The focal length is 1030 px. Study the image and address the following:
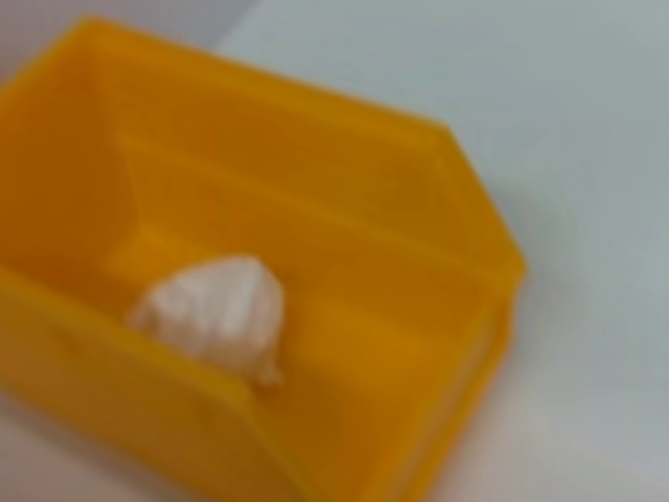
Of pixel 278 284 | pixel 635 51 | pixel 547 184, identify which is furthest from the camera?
pixel 635 51

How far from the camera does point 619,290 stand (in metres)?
0.484

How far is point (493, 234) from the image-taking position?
407 mm

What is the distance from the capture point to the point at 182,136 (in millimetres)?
470

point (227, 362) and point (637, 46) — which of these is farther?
point (637, 46)

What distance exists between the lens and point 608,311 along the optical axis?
0.477 metres

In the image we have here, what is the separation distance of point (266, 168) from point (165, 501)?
147 millimetres

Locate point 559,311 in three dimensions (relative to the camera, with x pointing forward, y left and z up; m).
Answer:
(0.480, -0.104, -0.028)

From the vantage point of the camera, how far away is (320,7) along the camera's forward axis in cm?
67.1

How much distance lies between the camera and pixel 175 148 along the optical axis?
18.86 inches

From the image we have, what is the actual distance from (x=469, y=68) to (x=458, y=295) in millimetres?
218

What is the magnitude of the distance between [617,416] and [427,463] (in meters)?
0.096

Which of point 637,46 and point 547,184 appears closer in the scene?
point 547,184

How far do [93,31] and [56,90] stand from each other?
32mm

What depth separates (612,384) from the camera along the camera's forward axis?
450mm

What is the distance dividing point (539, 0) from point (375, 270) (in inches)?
10.94

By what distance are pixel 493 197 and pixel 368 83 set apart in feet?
0.398

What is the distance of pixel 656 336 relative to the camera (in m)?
0.465

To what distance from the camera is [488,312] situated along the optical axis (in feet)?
1.317

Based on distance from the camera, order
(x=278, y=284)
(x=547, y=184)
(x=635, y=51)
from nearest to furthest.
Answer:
(x=278, y=284), (x=547, y=184), (x=635, y=51)

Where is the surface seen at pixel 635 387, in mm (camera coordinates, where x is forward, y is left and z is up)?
(448, -129, -58)

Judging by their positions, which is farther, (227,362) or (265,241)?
(265,241)

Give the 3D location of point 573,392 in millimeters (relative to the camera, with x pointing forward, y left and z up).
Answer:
(449, -103, -61)
